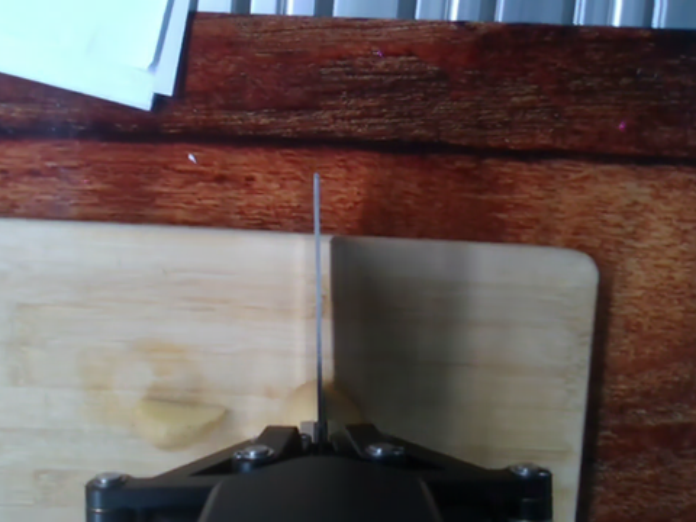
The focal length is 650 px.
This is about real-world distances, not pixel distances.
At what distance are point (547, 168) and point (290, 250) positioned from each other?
0.435 ft

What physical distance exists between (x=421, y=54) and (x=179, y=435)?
21.1 centimetres

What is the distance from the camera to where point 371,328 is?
0.31m

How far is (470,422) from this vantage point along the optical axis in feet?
1.04

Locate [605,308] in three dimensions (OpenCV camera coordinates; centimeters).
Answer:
(12.9, 2.4, 33.3)

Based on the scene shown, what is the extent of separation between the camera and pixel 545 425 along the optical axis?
1.046 feet

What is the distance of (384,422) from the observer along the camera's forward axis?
315 mm

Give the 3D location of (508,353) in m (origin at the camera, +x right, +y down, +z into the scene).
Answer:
(0.076, 0.044, 0.315)

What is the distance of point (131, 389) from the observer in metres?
0.31

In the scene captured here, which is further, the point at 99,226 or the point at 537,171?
the point at 537,171

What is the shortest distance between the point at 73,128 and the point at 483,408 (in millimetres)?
239

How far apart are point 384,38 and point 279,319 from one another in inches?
5.68

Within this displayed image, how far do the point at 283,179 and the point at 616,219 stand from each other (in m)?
0.17

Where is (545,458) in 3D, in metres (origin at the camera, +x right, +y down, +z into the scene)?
(0.095, 0.095, 0.321)

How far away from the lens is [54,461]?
311 mm

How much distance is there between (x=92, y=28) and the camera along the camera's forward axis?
30.7 centimetres

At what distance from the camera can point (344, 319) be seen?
31.0cm

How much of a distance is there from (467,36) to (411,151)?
0.06m

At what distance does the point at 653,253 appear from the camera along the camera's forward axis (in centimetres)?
33.2
